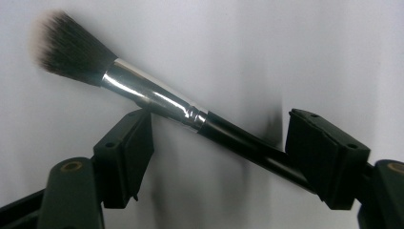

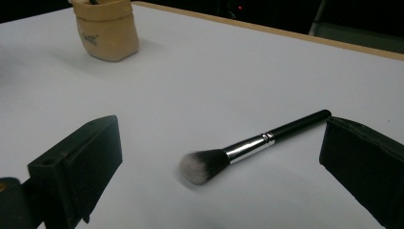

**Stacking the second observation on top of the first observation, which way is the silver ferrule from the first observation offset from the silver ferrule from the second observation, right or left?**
left

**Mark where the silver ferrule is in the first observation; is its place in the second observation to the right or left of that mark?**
right

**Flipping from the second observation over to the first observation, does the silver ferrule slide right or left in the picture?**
left

